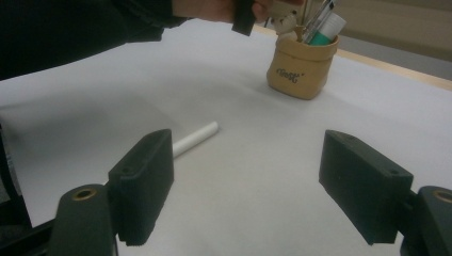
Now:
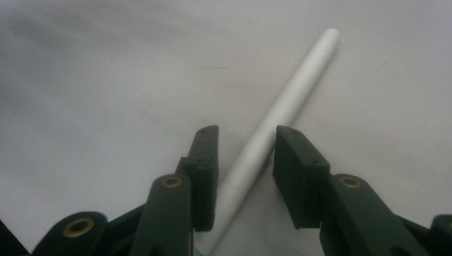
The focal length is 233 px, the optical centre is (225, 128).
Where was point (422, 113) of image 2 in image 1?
[242, 172]
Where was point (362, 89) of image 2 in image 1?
[220, 154]
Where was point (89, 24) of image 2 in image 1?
[103, 98]
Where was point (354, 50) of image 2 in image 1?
[230, 135]
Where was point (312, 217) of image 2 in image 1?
on the gripper
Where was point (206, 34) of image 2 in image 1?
[158, 114]
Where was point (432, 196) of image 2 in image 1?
[216, 209]
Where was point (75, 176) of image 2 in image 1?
[57, 165]
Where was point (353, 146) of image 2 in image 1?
[194, 179]
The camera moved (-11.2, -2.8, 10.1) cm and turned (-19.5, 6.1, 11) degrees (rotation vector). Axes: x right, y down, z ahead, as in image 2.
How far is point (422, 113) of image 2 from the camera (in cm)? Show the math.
In image 1: (242, 172)
Lens distortion: small
Corrected for the turn = (242, 172) rotated by (19.5, -6.1, -11) degrees = (217, 91)
Disparity in x = 217 - 422 = -205 px
Pixels from centre = 217 - 225 = -8 px
Depth = (focal length · move right - pixels from centre · move ahead) / disparity = (233 · (-11.2) - (-8) · 10.1) / (-205) = (-2609.6 - (-80.8)) / (-205) = -2528.8 / (-205) = 12.3 cm
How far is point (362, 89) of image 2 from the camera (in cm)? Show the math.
In image 1: (220, 154)
Lens distortion: small
Corrected for the turn = (220, 154) rotated by (19.5, -6.1, -11) degrees = (192, 77)
Disparity in x = 192 - 362 = -170 px
Pixels from centre = 192 - 225 = -33 px
Depth = (focal length · move right - pixels from centre · move ahead) / disparity = (233 · (-11.2) - (-33) · 10.1) / (-170) = (-2609.6 - (-333.3)) / (-170) = -2276.3 / (-170) = 13.4 cm
